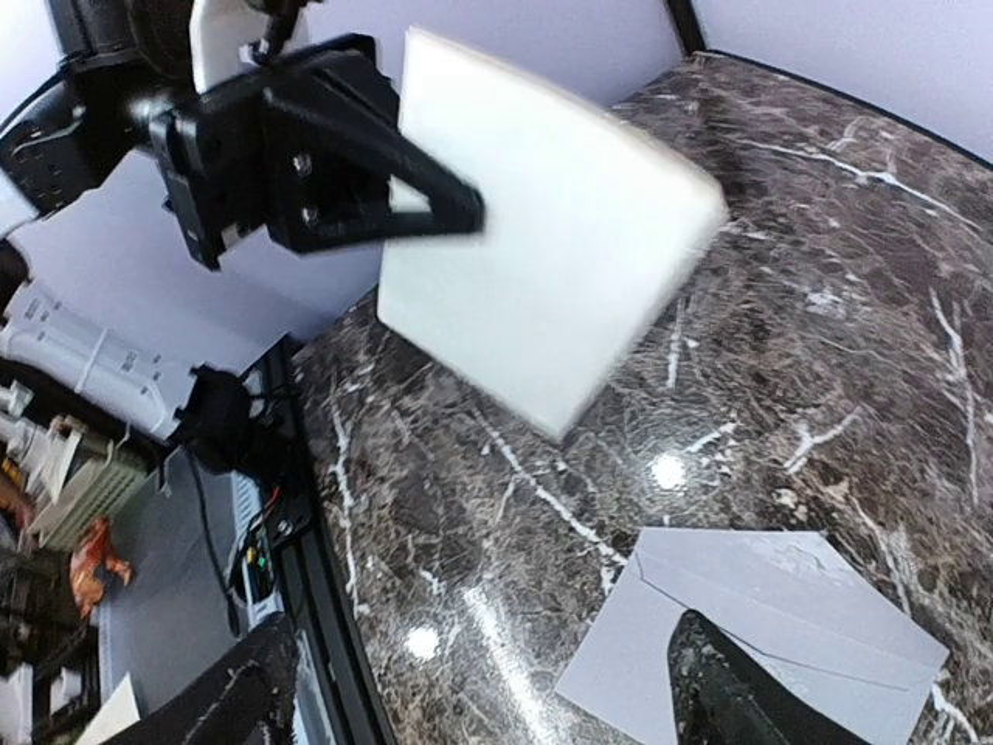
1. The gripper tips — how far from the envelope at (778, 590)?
26.6 cm
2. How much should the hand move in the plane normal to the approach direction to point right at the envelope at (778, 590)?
18.0 cm to the right; 14.9 cm down
